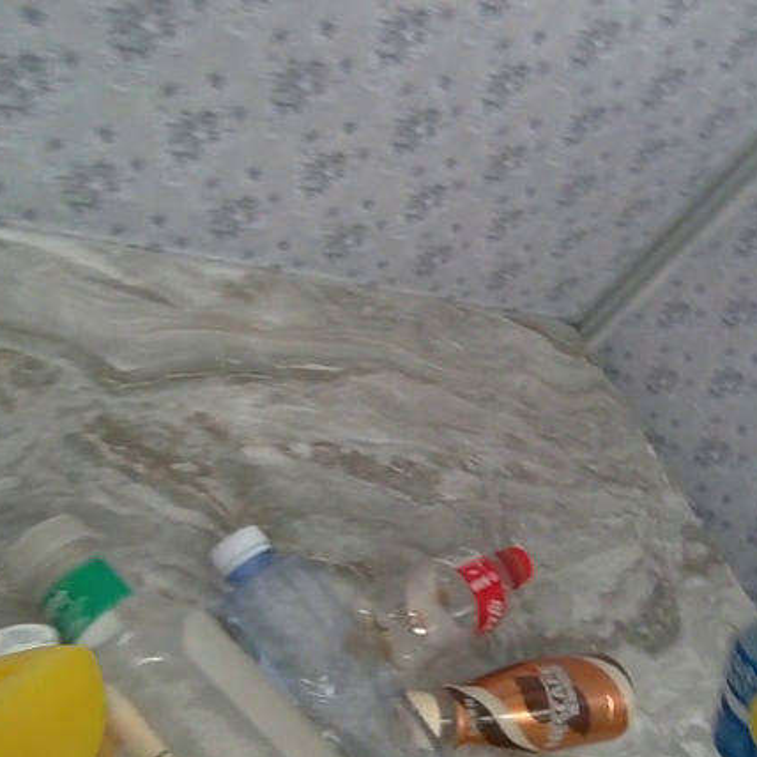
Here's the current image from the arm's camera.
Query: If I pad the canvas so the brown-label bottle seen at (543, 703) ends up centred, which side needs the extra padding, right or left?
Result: right
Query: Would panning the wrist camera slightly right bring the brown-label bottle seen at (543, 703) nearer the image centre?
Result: yes
